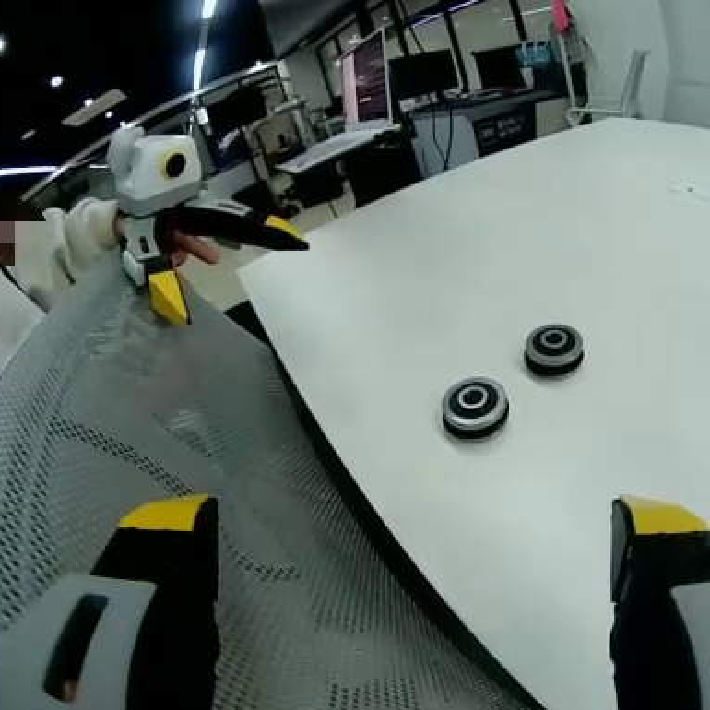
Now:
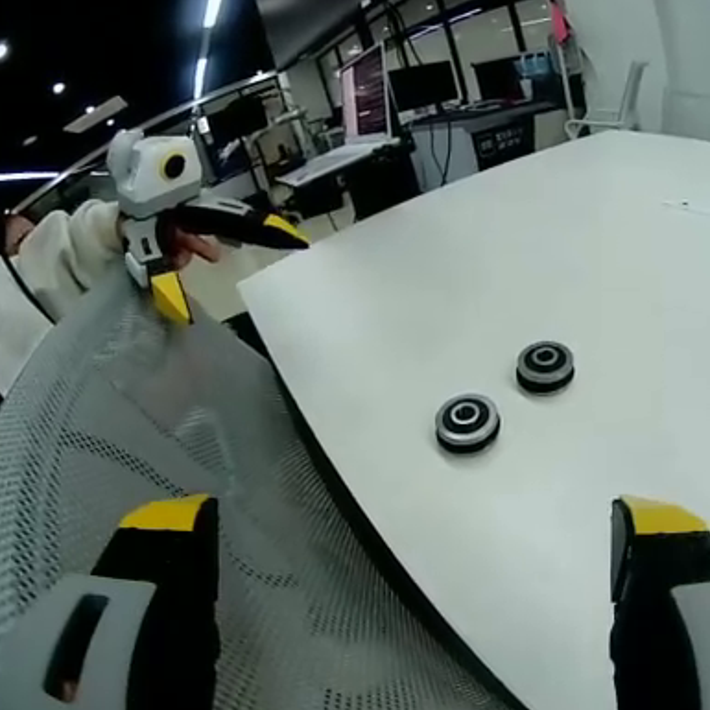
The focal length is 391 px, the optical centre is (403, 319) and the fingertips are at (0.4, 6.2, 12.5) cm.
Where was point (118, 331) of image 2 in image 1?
[112, 328]
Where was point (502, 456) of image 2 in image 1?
[510, 441]
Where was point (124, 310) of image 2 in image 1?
[119, 307]
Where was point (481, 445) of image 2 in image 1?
[489, 430]
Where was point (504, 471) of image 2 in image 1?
[512, 457]
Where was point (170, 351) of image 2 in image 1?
[167, 348]
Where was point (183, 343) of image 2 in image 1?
[181, 340]
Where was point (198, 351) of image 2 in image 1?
[196, 343]
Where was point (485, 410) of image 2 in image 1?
[494, 394]
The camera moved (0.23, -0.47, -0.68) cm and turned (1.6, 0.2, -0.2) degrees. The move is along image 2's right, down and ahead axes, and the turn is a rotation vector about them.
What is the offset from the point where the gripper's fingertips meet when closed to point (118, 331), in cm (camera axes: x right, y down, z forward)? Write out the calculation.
In image 1: (112, 328)
Lens distortion: too large to triangulate
Depth ≈ 22.9 cm
Right of the camera ≈ -20.6 cm
Down from the camera ≈ 0.8 cm
From the fingertips = (right, down, depth) - fingertips = (-20.6, 0.8, 22.9) - (0.4, 6.2, 12.5) = (-21.0, -5.4, 10.4) cm
Between the fingers? no
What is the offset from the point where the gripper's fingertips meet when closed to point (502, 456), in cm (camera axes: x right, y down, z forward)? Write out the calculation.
In image 1: (510, 441)
Lens distortion: small
With the camera's turn undone = (510, 441) rotated by (-1.6, -0.2, 0.2) degrees = (509, 453)
Shift in x = 509 - 502 = 7 px, too small to triangulate
Depth ≈ 23.6 cm
Right of the camera ≈ 6.4 cm
Down from the camera ≈ 8.8 cm
From the fingertips = (right, down, depth) - fingertips = (6.4, 8.8, 23.6) - (0.4, 6.2, 12.5) = (6.0, 2.6, 11.1) cm
Between the fingers? no
